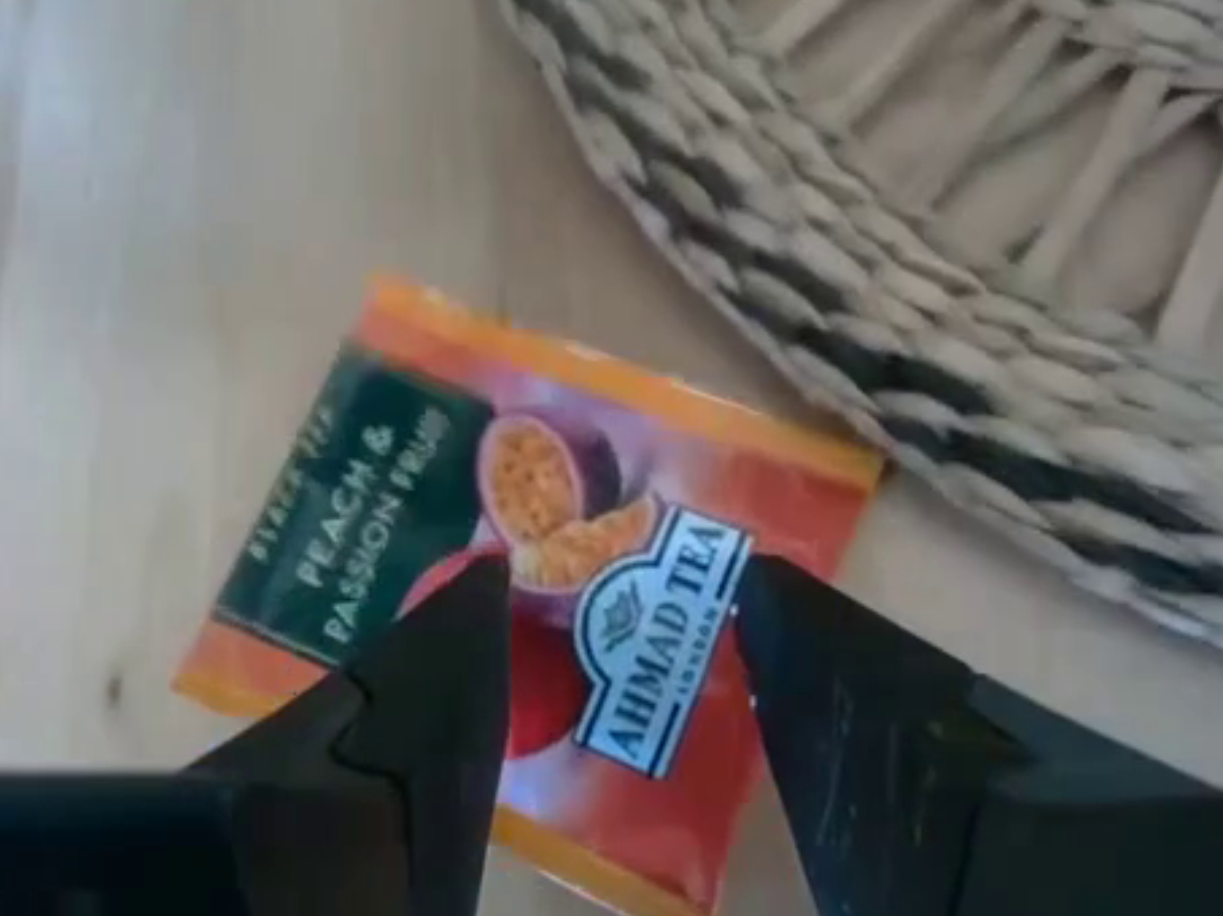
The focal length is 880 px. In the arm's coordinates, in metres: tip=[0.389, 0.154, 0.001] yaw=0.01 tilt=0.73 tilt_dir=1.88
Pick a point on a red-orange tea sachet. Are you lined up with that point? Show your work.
Red-orange tea sachet: at (529, 564)
Going straight down, the gripper lands at: (657, 633)
Gap right in the picture: about -0.017 m
Gap up in the picture: about 0.011 m
Picture right, in the arm's axes = (cos(yaw), sin(yaw)) = (cos(0.01), sin(0.01)) = (1.000, 0.010)
Picture up, in the arm's axes = (-sin(yaw), cos(yaw)) = (-0.010, 1.000)
Move = gap right * picture right + gap up * picture up = -0.017 * (1.000, 0.010) + 0.011 * (-0.010, 1.000) = (-0.017, 0.011) m
Goal = tip + move = (0.389, 0.154) + (-0.017, 0.011) = (0.372, 0.165) m
Length of the move = sqrt((-0.017)^2 + 0.011^2) = 0.02025 m
Lined up (within 0.02 m)? 0.02025 >= 0.02, so no
